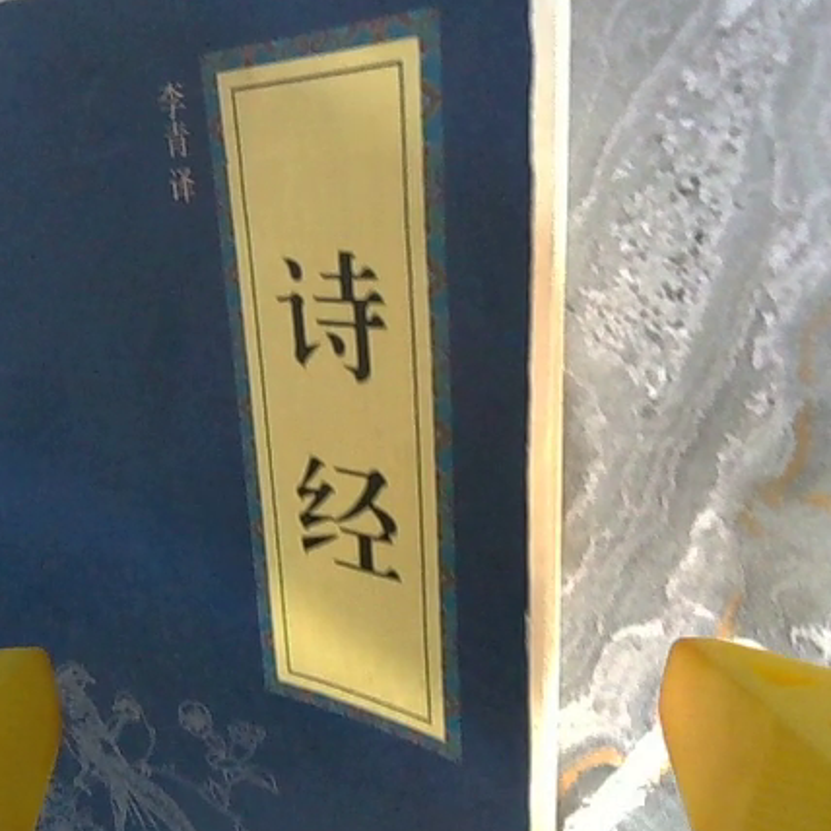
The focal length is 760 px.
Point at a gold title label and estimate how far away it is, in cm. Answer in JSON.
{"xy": [334, 424], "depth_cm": 10.3}
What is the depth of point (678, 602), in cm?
11.0
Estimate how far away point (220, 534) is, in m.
0.119
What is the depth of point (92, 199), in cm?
11.4
